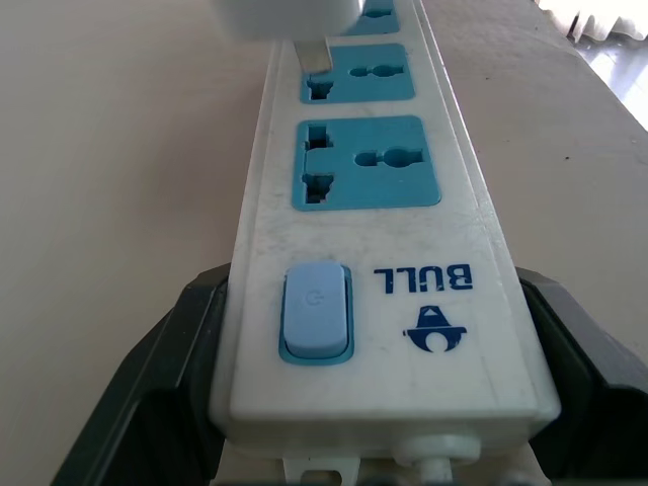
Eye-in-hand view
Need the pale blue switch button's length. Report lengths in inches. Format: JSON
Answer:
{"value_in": 0.7}
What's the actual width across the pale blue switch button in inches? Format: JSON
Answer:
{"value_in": 0.4}
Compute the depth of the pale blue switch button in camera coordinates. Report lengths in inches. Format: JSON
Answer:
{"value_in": 2.7}
